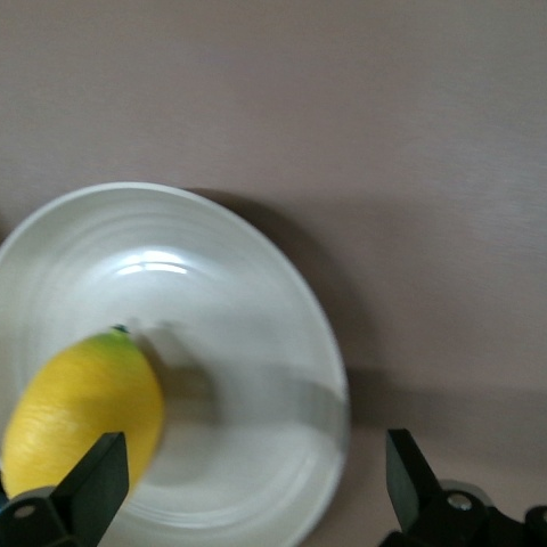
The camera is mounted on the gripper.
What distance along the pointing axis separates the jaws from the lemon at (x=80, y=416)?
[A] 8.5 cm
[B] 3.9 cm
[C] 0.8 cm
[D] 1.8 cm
[D] 1.8 cm
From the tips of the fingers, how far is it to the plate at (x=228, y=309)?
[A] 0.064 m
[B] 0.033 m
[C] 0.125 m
[A] 0.064 m
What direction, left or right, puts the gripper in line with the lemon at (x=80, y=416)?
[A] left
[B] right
[A] left
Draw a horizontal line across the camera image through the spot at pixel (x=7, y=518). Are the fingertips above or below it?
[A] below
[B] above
[B] above
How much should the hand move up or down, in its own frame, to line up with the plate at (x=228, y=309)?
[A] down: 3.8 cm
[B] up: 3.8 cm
[B] up: 3.8 cm
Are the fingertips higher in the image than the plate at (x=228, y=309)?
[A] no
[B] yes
[A] no
